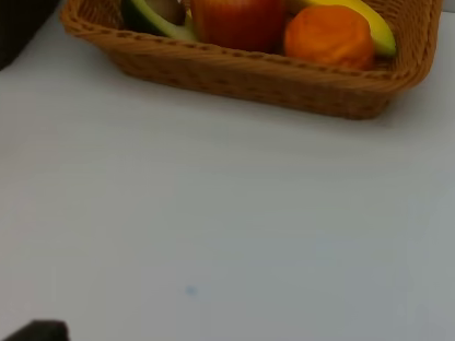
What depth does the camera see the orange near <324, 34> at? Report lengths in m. 0.526m.
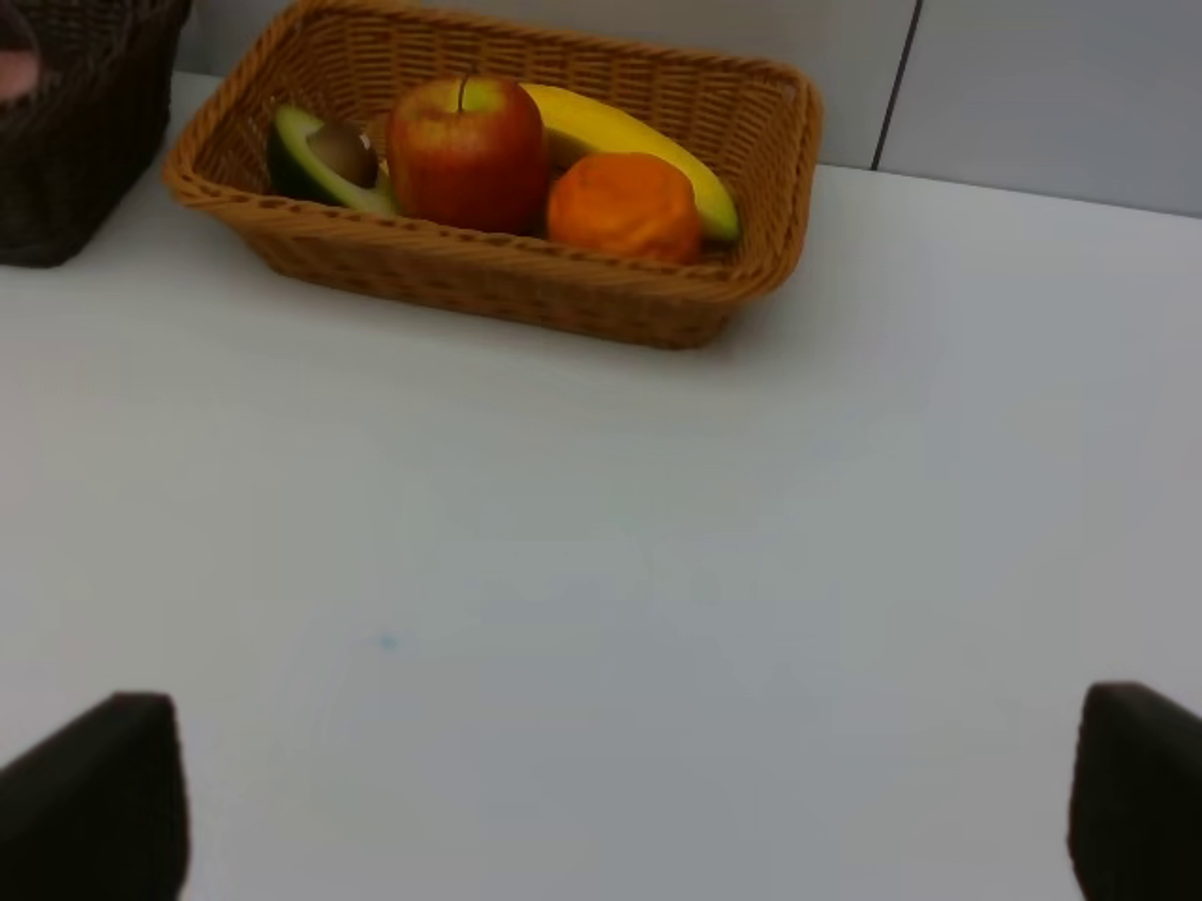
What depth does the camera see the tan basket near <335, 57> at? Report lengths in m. 0.630m.
